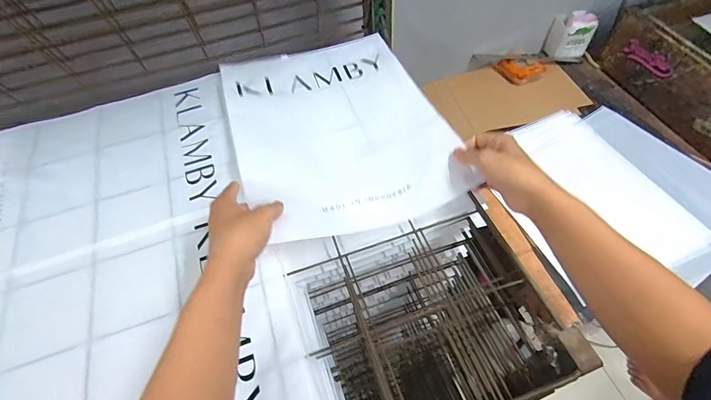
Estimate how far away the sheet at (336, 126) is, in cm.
56.8
